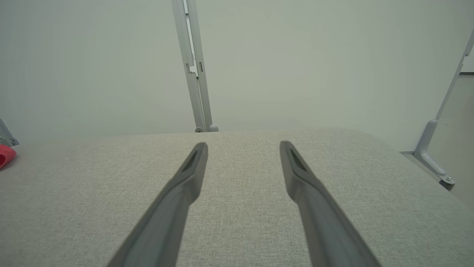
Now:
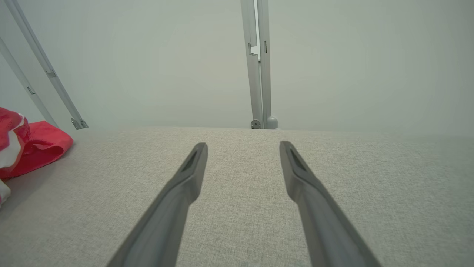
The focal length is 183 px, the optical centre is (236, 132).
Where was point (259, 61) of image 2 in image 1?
[197, 77]
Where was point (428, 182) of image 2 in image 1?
hidden
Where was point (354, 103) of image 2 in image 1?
[273, 110]
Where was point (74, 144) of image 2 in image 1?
[16, 156]
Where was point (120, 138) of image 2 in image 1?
[66, 147]
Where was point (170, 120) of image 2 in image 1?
[116, 133]
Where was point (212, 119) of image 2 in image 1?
[158, 130]
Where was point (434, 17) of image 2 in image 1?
[316, 47]
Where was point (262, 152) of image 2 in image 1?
[193, 146]
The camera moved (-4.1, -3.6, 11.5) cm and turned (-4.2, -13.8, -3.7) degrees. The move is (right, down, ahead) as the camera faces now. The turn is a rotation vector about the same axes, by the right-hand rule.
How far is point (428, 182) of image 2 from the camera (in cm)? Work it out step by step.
In image 1: hidden, so can't triangulate
Depth by eye ≈ 21.3 cm
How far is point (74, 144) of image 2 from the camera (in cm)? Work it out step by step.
In image 1: (16, 156)
Lens distortion: too large to triangulate
Depth by eye ≈ 42.9 cm
